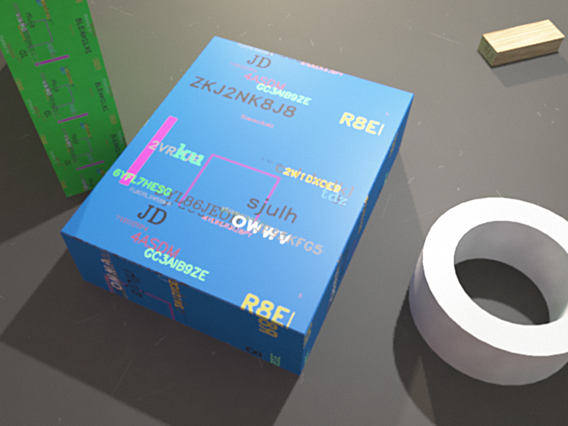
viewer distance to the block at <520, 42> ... 56.0cm
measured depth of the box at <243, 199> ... 38.9cm
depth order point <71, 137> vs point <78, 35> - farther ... point <71, 137>
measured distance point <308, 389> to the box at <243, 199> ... 12.8cm
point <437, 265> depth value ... 38.1cm
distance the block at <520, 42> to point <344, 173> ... 26.8cm
